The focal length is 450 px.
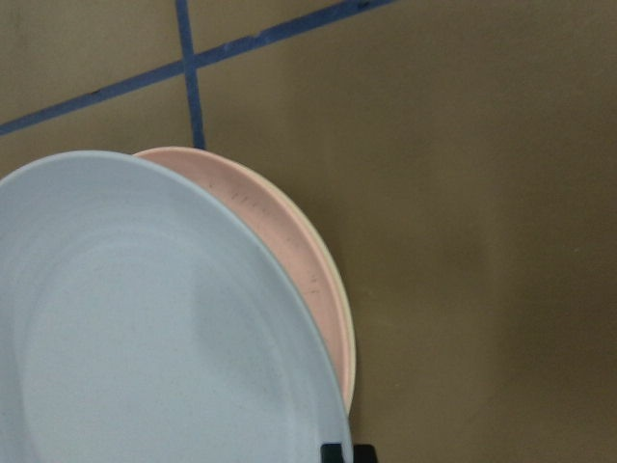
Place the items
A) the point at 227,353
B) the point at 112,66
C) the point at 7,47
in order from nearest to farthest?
the point at 227,353 < the point at 112,66 < the point at 7,47

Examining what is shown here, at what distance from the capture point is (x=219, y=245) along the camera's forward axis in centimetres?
17.8

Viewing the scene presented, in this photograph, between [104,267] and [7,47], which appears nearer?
[104,267]

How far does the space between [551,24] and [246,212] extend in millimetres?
178

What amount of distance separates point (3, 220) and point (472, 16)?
24.3cm

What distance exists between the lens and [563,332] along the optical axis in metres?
0.215

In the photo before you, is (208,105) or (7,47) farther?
(7,47)

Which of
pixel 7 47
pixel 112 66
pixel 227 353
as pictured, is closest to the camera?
pixel 227 353

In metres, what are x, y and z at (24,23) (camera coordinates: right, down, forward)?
(-0.242, -0.175, 0.375)

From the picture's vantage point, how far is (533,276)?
0.219m

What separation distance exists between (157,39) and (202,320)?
224mm

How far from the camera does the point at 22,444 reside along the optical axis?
0.214 m

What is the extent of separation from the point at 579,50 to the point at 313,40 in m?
0.139

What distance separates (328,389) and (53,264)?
0.137 meters

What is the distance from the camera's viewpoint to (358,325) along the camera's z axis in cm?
25.8

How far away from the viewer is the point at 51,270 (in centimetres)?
20.4

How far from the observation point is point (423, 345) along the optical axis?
24.3 cm

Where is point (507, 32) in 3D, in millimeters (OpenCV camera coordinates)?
(97, -97, 219)

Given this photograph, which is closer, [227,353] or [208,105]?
[227,353]

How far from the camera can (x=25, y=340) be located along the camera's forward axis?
0.699 ft

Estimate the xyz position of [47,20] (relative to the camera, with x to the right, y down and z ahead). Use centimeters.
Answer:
(-21.4, -17.1, 36.3)

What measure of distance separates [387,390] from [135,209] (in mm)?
167

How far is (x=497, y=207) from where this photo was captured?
22.5 cm
